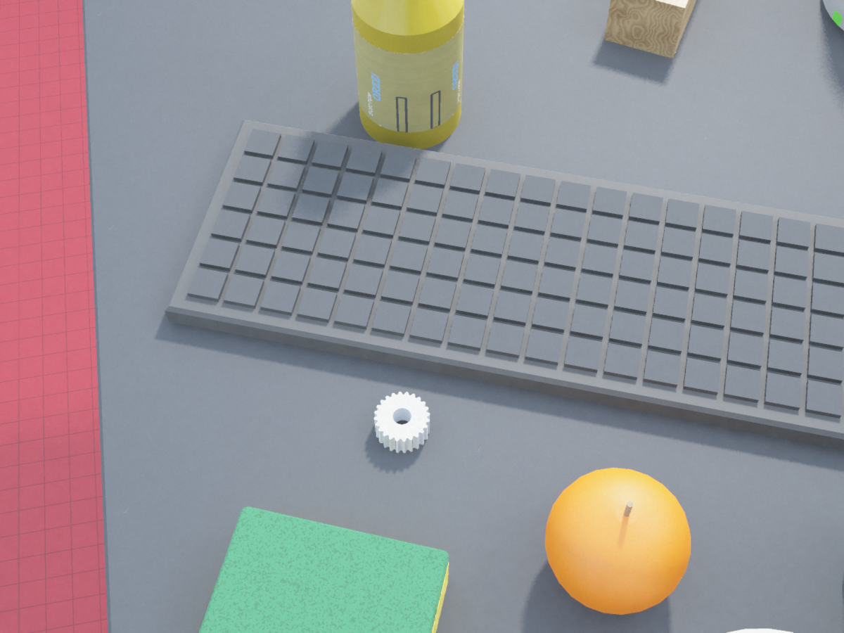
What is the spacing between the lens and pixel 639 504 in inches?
18.75

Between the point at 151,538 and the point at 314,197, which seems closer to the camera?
the point at 151,538

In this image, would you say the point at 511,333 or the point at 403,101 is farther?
the point at 403,101

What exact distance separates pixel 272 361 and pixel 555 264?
15.1cm

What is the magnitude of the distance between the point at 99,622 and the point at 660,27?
111.2cm

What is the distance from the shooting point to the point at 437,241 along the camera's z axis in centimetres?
59.7

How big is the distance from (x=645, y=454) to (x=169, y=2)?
0.40m

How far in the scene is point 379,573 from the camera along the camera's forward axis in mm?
487

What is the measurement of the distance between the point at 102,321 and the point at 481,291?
19.3 centimetres

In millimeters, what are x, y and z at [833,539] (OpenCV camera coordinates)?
(186, 101, 527)

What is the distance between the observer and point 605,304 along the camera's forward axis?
57.6 centimetres

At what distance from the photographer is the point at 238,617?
0.48m

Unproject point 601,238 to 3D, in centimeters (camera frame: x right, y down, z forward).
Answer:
(9.2, -4.0, 59.7)

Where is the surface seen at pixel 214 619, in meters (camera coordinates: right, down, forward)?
(-0.085, 0.124, 0.477)

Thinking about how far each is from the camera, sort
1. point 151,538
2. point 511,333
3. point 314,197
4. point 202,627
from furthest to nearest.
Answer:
point 314,197 → point 511,333 → point 151,538 → point 202,627

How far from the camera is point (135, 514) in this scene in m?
0.54

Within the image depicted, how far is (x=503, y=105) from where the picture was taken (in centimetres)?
67.0

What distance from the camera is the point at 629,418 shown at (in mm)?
560

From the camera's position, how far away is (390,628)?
0.47 metres

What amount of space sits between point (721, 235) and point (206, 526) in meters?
0.30

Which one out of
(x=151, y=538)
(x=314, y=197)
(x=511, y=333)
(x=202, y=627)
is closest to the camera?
(x=202, y=627)

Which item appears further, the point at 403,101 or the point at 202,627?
the point at 403,101

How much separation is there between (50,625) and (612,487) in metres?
1.17
